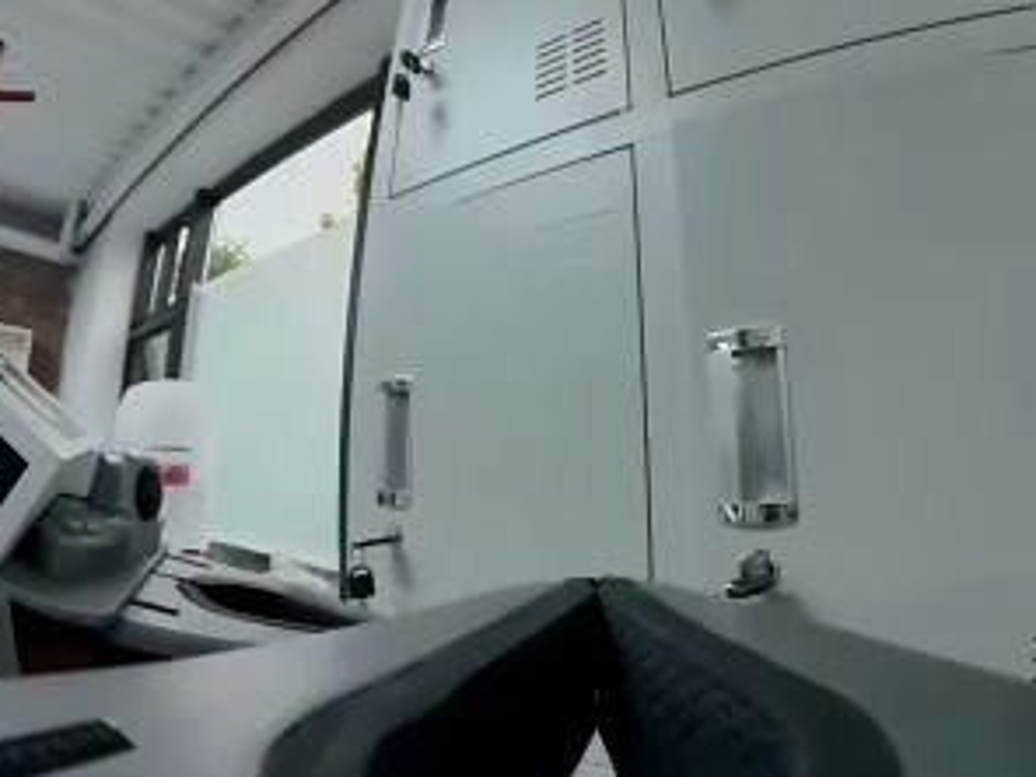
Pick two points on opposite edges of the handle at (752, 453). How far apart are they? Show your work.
Actual span ≈ 11.3 cm
Opposite edges: (743, 325), (758, 528)
Apparent span = √((758 - 743)² + (528 - 325)²) = 204 px
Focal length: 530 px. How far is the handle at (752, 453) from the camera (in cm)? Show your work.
Distance from the camera = focal length × actual span / apparent span = 530 × 11.3 / 204 = 29.4 cm
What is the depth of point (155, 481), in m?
0.151
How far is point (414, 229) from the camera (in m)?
0.457
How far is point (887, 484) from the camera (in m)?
0.244
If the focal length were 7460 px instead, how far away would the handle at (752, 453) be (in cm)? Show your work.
Distance from the camera = focal length × actual span / apparent span = 7460 × 11.3 / 204 = 413.2 cm
